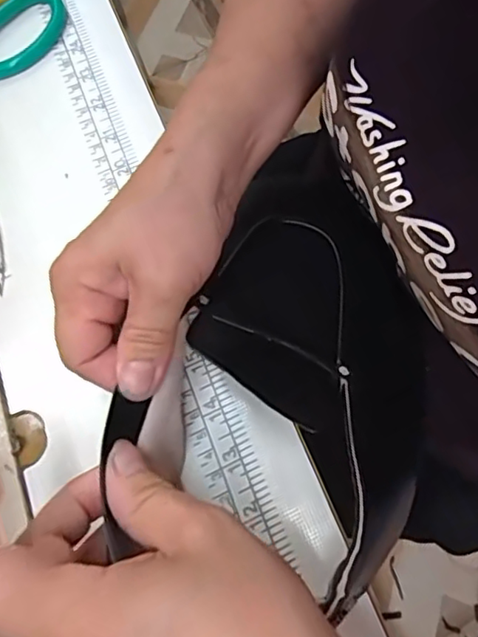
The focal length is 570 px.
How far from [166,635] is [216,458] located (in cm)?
12.0

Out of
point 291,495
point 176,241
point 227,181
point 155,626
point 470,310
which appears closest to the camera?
point 155,626

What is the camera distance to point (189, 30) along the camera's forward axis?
1238 mm

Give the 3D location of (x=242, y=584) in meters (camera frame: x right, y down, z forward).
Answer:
(0.002, 0.075, 0.188)

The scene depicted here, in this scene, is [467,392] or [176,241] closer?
[176,241]

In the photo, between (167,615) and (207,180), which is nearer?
(167,615)

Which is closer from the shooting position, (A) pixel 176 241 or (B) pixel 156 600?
(B) pixel 156 600

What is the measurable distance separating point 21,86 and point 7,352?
0.17 m

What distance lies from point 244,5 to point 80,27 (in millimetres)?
146

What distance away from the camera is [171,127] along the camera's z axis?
0.836 feet

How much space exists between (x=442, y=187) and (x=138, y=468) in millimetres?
155

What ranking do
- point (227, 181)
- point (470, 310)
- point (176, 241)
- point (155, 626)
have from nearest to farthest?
point (155, 626) < point (470, 310) < point (176, 241) < point (227, 181)

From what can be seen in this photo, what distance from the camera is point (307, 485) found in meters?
0.29

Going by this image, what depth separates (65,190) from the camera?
0.34m

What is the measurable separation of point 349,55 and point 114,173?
16.9cm

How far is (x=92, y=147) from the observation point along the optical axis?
344 mm

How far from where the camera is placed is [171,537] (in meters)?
0.21

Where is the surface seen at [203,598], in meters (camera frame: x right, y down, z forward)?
(-0.009, 0.076, 0.183)

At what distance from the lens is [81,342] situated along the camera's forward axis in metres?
0.25

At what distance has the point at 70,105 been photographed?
354mm

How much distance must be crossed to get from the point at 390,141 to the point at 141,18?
124.0 cm

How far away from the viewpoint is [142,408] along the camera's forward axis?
0.819ft

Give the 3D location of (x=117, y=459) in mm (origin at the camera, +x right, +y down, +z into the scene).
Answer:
(-44, 50, 233)
